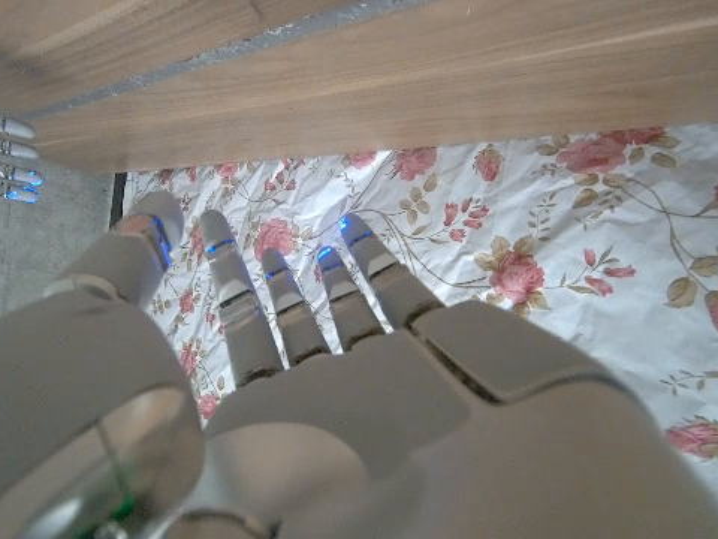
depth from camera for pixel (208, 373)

The estimated depth of pixel (208, 373) from the camera is 24.3 inches.

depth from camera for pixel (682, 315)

The estimated depth of pixel (682, 315) from the camera is 15.1 inches.

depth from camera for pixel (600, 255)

The estimated depth of pixel (600, 255) from the camera is 16.4 inches.

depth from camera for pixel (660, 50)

The estimated depth of pixel (660, 50) from the camera is 12.5 inches.

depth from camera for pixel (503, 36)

The estimated depth of pixel (503, 36) from the camera is 11.8 inches.

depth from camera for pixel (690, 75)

The estimated depth of pixel (690, 75) from the camera is 13.7 inches.

